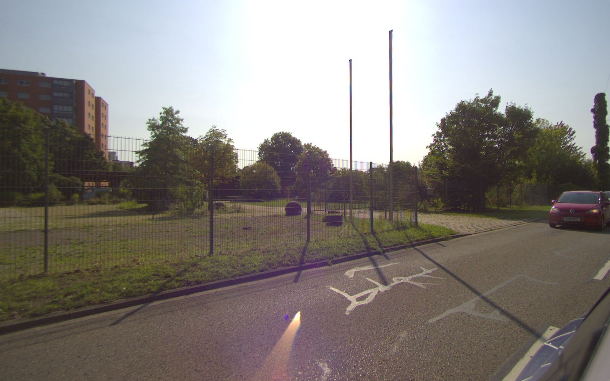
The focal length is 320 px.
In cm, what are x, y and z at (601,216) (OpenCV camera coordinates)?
(1087, 92, 1176)

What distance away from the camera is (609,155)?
33.2m

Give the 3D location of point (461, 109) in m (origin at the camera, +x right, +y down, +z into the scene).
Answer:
(12.05, -5.98, 24.45)

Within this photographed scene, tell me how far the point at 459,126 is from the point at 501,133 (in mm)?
2853

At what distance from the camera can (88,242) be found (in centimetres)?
836

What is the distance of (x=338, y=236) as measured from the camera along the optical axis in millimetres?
8337

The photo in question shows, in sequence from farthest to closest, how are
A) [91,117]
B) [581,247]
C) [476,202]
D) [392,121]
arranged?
1. [91,117]
2. [476,202]
3. [392,121]
4. [581,247]

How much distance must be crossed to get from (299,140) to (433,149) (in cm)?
5382

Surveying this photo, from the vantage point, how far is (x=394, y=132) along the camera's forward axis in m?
11.1

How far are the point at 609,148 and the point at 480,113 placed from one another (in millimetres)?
22159

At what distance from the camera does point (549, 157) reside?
34.1 m

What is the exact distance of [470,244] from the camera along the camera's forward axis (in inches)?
335

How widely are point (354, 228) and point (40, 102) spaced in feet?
274

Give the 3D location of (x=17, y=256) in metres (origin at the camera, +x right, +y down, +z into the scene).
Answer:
(-6.04, 1.33, 6.56)

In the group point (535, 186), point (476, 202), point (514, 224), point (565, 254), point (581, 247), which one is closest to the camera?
point (565, 254)

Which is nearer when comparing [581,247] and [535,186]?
[581,247]

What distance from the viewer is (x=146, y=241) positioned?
8.31m

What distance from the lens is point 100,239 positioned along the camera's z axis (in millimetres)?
8879

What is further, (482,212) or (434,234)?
(482,212)

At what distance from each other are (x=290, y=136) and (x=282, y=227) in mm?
67513

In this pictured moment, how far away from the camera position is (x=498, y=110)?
2413cm

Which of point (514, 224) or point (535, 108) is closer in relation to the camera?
point (514, 224)

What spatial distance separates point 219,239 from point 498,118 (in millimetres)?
24904
